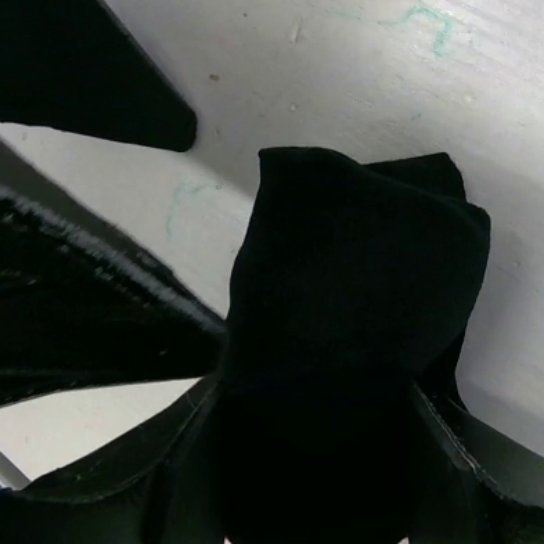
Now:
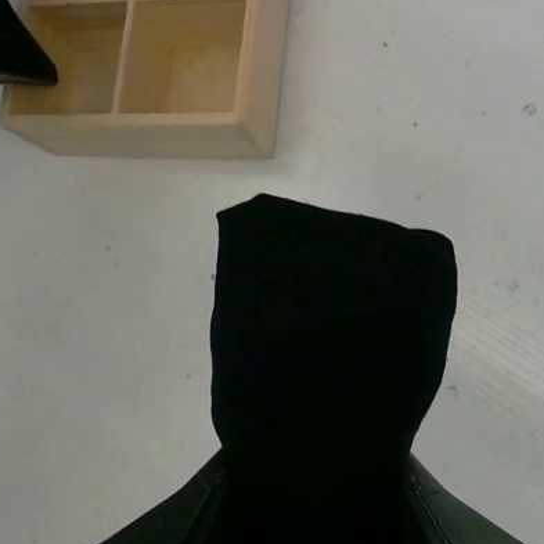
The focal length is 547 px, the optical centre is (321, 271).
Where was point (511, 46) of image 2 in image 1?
out of view
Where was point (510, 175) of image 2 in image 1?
out of view
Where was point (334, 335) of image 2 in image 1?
moved
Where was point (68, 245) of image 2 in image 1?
out of view
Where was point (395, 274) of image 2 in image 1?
moved
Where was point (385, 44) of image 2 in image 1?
out of view
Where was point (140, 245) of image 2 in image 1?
out of view
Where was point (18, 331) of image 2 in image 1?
out of view
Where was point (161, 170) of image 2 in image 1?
out of view
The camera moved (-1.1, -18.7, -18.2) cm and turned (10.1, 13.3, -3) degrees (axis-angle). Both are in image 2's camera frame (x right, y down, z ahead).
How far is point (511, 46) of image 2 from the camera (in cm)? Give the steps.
Same point in image 1: out of view, so can't triangulate
Depth ≈ 30.0 cm
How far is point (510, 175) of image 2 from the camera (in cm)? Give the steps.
Same point in image 1: out of view, so can't triangulate
Depth ≈ 28.9 cm
